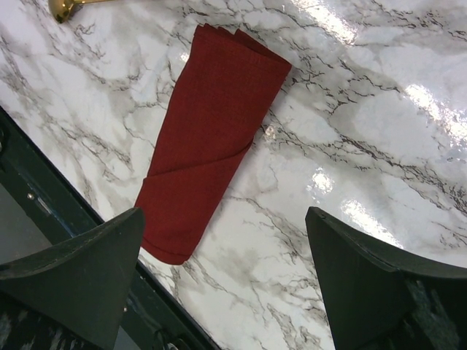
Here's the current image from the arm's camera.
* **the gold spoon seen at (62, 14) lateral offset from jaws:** left: 187 mm
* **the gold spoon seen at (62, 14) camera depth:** 319 mm
